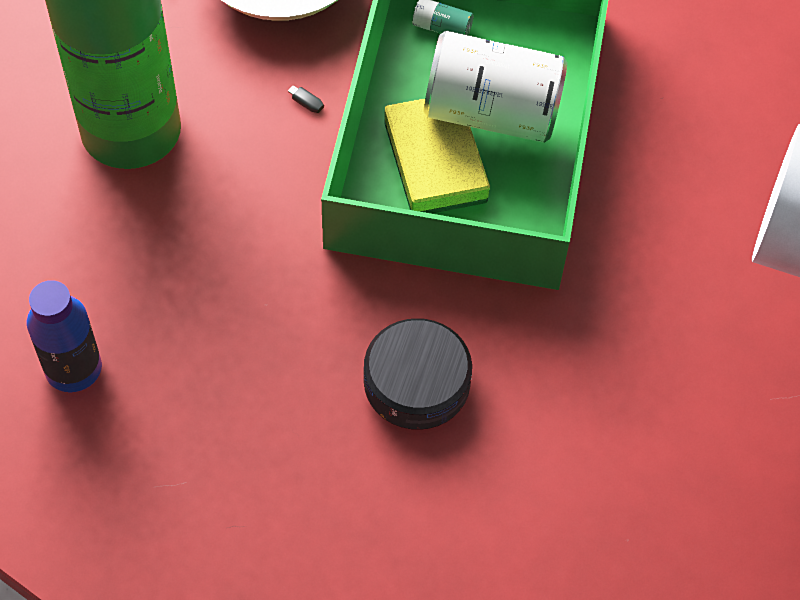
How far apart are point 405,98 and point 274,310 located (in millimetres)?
242

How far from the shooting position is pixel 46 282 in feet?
3.80

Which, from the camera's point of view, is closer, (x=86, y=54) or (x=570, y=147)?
(x=86, y=54)

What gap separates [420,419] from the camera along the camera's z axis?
1.21m

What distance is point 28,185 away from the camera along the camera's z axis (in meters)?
1.33

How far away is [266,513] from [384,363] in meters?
0.15

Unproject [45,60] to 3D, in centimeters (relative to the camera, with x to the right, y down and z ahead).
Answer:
(-31.9, -21.5, 140.0)

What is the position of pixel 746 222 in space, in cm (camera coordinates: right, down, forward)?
(29.6, -6.6, 133.0)

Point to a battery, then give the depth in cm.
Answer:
(442, 18), 140.1 cm

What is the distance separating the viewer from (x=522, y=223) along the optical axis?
1.32 metres

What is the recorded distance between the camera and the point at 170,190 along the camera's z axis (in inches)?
52.48

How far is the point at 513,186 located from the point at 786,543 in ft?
1.24

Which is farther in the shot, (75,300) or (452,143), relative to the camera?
(452,143)

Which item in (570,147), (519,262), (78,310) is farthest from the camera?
(570,147)

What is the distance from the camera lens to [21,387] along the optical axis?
1.24m

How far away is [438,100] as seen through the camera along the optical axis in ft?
4.25

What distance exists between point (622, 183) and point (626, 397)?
0.21m

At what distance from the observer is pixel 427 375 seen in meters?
1.21
